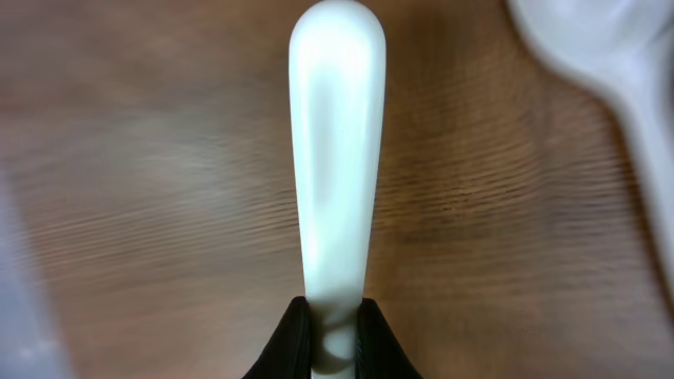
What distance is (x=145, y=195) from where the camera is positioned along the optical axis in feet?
0.41

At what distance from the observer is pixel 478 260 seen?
0.11 meters

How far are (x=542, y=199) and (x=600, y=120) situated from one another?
0.083 feet

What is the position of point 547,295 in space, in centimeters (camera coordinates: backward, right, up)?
(-10.4, 6.5, -3.3)

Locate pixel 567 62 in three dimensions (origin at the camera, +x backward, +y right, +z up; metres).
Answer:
(-0.089, 0.061, 0.033)

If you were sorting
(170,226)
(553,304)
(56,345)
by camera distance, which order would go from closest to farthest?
1. (553,304)
2. (170,226)
3. (56,345)

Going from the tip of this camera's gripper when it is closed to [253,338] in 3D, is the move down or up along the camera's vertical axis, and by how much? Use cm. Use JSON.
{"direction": "down", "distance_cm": 2.2}

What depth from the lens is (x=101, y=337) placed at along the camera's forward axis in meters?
0.15

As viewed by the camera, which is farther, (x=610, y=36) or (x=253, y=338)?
(x=253, y=338)

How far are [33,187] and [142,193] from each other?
52 millimetres

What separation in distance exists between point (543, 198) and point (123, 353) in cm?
17.2

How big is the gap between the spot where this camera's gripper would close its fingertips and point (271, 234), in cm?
3.7

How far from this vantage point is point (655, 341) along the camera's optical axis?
3.94 inches

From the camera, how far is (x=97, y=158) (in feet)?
0.42

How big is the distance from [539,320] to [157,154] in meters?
0.14

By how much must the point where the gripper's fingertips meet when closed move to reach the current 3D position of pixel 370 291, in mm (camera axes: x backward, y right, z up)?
(-21, 13, 0)

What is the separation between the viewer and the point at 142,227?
0.13 metres

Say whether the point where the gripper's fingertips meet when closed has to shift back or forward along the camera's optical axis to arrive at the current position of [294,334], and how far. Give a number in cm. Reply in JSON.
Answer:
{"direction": "back", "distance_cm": 2.4}

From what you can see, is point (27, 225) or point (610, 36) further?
point (27, 225)

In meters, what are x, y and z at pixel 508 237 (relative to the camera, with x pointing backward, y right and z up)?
(-0.102, 0.052, -0.015)

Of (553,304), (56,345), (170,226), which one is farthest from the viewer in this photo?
(56,345)

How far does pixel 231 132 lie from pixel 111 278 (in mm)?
83

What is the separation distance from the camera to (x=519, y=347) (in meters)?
0.11

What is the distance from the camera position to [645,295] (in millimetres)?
98

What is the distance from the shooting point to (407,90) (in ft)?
0.33

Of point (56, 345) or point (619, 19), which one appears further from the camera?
point (56, 345)

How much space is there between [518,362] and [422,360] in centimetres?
3.0
